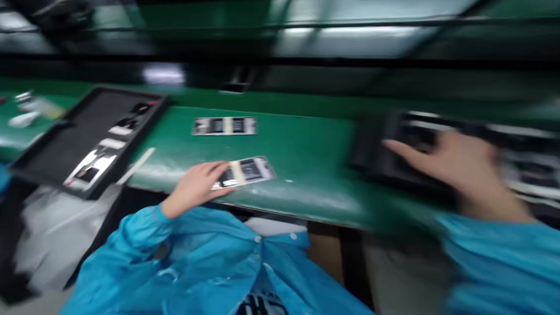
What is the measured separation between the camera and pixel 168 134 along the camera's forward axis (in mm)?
349

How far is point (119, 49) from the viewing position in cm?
65.4

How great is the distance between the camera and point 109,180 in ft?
0.83

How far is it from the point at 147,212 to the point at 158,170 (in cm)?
13.2

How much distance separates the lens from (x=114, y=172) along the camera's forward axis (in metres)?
0.26

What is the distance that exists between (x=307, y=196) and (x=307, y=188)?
2.2 cm

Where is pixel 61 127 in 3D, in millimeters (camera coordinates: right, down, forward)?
(-634, -121, 234)

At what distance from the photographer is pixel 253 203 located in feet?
1.19

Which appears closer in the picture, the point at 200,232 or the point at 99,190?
the point at 99,190

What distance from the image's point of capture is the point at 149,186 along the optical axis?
297mm

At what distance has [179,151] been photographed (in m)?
0.34

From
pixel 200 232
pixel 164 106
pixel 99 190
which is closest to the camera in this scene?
pixel 99 190

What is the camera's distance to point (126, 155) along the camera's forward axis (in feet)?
0.94

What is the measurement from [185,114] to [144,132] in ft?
0.47

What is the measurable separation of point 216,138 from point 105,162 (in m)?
0.30

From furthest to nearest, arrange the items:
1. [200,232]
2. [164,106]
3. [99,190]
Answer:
1. [200,232]
2. [164,106]
3. [99,190]

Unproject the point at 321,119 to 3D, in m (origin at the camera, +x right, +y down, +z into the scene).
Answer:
(0.099, -0.138, 0.514)

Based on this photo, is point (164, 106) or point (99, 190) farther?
point (164, 106)

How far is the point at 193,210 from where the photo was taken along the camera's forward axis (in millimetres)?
473

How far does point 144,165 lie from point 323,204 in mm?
428

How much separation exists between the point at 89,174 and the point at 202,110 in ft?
1.26

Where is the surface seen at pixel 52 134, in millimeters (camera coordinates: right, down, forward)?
(-657, -91, 221)
